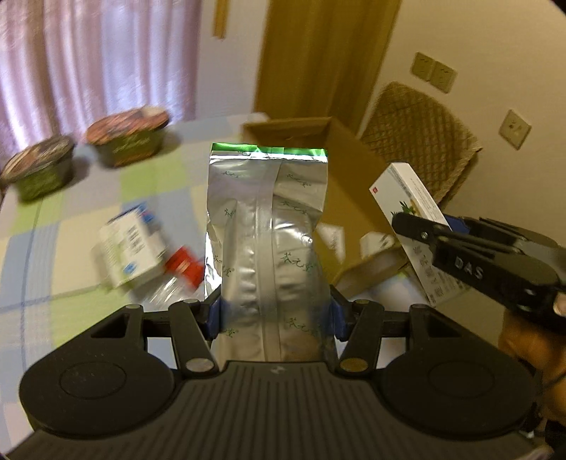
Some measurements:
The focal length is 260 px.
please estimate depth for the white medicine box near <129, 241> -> approx. 0.342 meters
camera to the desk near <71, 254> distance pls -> approx. 0.370 meters
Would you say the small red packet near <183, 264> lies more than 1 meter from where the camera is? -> nope
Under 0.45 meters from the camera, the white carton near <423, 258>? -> yep
